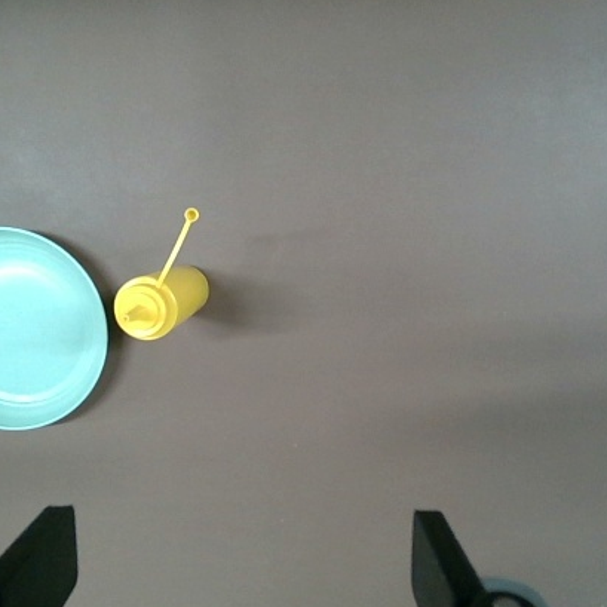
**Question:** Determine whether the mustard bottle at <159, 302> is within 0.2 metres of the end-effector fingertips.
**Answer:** Nope.

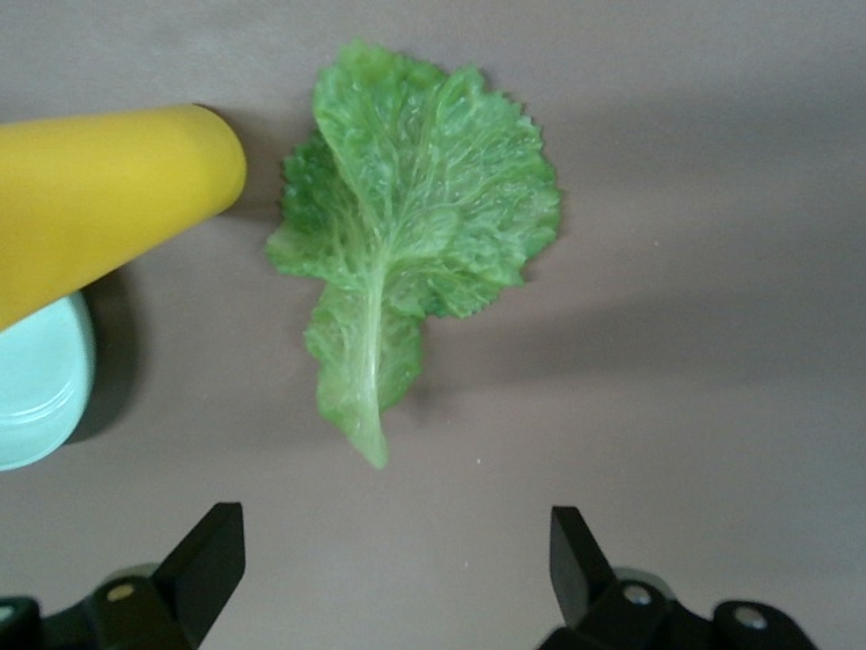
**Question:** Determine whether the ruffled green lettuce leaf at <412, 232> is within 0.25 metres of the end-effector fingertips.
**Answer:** Yep.

